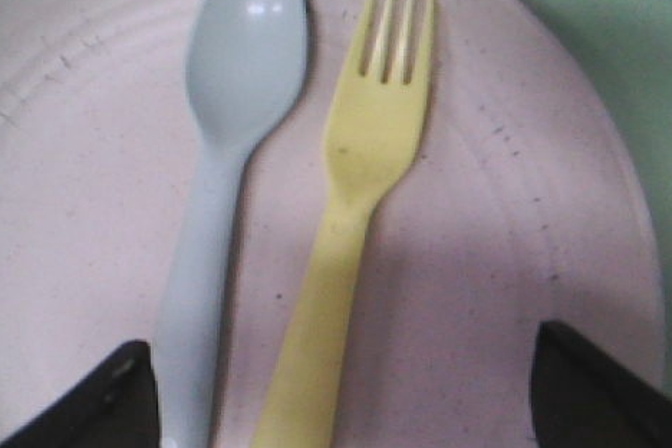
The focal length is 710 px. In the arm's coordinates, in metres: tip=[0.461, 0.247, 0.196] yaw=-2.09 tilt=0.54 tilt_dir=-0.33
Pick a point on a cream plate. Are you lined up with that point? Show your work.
Cream plate: at (40, 142)
Spot straight below the gripper: (384, 359)
Error right in the picture: about -0.092 m
Error up in the picture: about 0.060 m
Picture right, in the arm's axes = (cos(yaw), sin(yaw)) = (cos(-2.09), sin(-2.09)) = (-0.496, -0.868)
Picture up, in the arm's axes = (-sin(yaw), cos(yaw)) = (0.868, -0.496)
Move = error right * picture right + error up * picture up = -0.092 * (-0.496, -0.868) + 0.060 * (0.868, -0.496) = (0.098, 0.050) m
Target = tip + move = (0.461, 0.247) + (0.098, 0.050) = (0.559, 0.297) m
Distance to move = sqrt(0.098^2 + 0.050^2) = 0.110 m
Lined up (within 0.02 m)? 0.110 >= 0.02, so no
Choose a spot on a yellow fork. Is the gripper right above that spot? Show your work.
Yellow fork: at (372, 137)
Spot straight below the gripper: (384, 359)
Error right in the picture: about -0.001 m
Error up in the picture: about 0.058 m
Picture right, in the arm's axes = (cos(yaw), sin(yaw)) = (cos(-2.09), sin(-2.09)) = (-0.496, -0.868)
Picture up, in the arm's axes = (-sin(yaw), cos(yaw)) = (0.868, -0.496)
Move = error right * picture right + error up * picture up = -0.001 * (-0.496, -0.868) + 0.058 * (0.868, -0.496) = (0.051, -0.028) m
Target = tip + move = (0.461, 0.247) + (0.051, -0.028) = (0.512, 0.219) m
Distance to move = sqrt(0.051^2 + (-0.028)^2) = 0.058 m
Lined up (within 0.02 m)? 0.058 >= 0.02, so no
